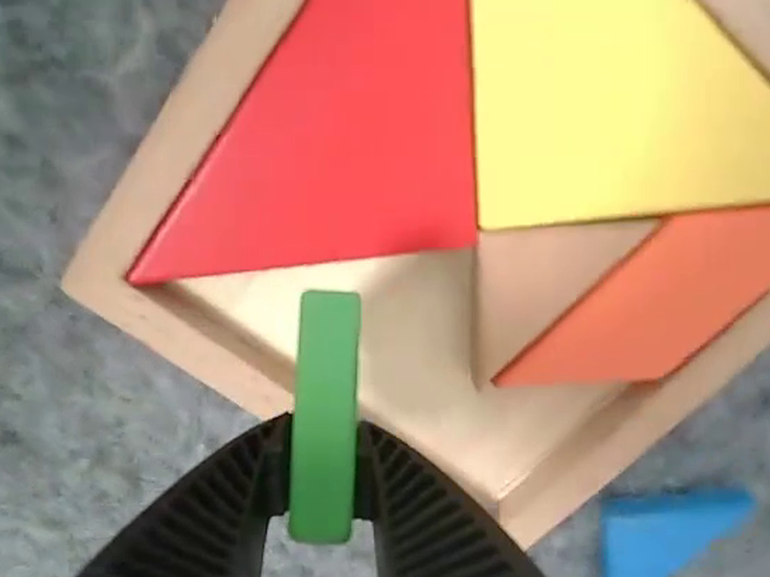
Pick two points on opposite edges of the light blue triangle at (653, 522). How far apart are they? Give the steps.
True span ≈ 2.3 cm
Endpoints: (633, 495), (685, 564)
Apparent span = √((685 − 633)² + (564 − 495)²) = 86 px
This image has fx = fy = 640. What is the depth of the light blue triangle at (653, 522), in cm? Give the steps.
Depth = focal length × true span / apparent span = 640 × 2.3 / 86 = 17.1 cm
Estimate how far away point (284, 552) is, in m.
0.174
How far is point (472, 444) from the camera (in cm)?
15.7
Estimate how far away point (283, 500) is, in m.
0.112
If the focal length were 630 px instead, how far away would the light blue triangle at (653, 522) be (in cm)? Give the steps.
Depth = focal length × true span / apparent span = 630 × 2.3 / 86 = 16.8 cm
